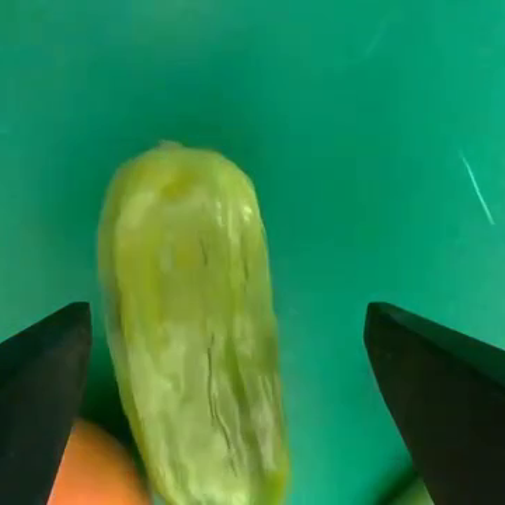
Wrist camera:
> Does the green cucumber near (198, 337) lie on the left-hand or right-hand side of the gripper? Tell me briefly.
With the gripper as reference, the green cucumber near (198, 337) sits to the left.
